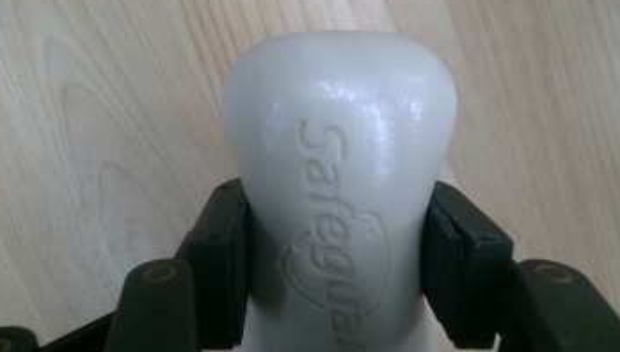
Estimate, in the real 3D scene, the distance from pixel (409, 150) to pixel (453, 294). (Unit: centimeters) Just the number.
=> 3.0
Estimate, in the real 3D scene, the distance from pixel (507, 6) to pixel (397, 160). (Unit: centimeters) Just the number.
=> 9.5
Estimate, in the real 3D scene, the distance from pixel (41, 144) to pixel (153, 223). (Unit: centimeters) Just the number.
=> 4.7
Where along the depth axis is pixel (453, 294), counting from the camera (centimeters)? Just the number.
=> 7.6
